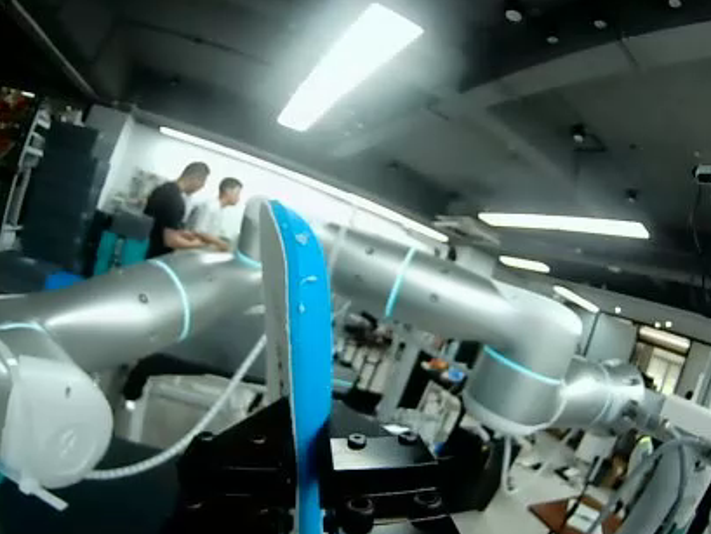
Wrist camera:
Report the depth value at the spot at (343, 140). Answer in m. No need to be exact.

4.02 m

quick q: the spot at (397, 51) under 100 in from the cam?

yep

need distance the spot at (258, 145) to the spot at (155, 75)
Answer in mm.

1716 mm

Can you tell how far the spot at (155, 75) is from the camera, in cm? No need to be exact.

375 cm

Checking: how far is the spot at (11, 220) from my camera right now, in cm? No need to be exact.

254 cm

